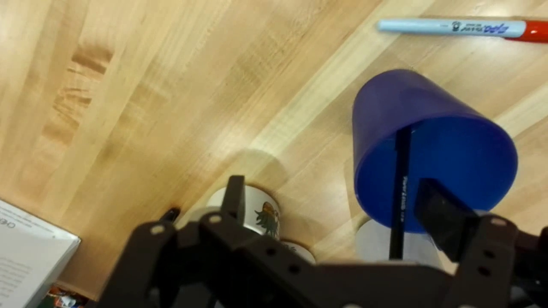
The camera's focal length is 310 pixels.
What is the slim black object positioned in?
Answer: The slim black object is partly inside the blue cup.
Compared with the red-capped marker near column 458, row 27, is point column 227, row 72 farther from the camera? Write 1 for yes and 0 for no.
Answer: 1
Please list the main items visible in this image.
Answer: Blue cup, marker, black stick-like object, white decorated cup, white printed item, robot gripper, wooden surface.
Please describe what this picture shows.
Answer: A black robotic gripper is positioned over a light wooden surface that holds a blue cup, a marker, a white decorated cup and a white printed item.
